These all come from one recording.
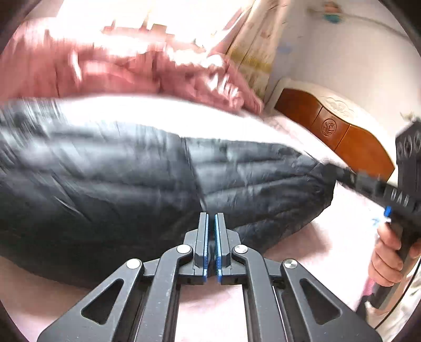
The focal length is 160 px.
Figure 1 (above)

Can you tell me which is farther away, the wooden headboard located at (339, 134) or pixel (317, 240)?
the wooden headboard located at (339, 134)
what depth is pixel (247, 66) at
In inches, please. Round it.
43 inches
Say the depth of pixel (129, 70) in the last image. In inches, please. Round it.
19 inches
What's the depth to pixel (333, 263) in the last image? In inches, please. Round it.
8 inches
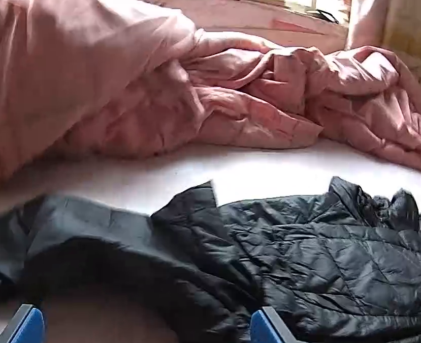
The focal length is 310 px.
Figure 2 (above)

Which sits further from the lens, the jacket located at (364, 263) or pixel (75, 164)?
pixel (75, 164)
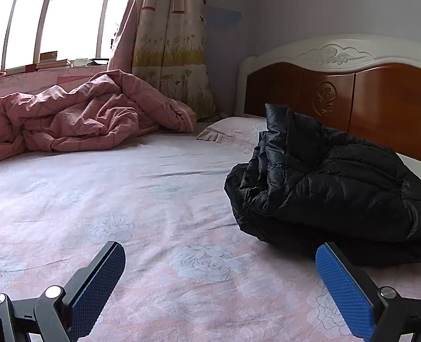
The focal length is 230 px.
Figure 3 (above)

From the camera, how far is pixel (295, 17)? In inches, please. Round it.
40 inches
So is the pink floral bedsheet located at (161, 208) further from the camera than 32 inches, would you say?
no
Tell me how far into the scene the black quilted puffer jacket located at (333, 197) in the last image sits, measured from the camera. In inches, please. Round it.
8 inches
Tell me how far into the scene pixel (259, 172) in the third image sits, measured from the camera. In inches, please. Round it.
11 inches
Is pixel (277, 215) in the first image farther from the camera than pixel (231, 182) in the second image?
no
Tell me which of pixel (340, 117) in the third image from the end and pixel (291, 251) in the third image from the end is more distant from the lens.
pixel (340, 117) in the third image from the end
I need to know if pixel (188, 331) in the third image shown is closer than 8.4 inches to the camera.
yes
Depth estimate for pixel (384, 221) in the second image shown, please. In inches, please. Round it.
15 inches
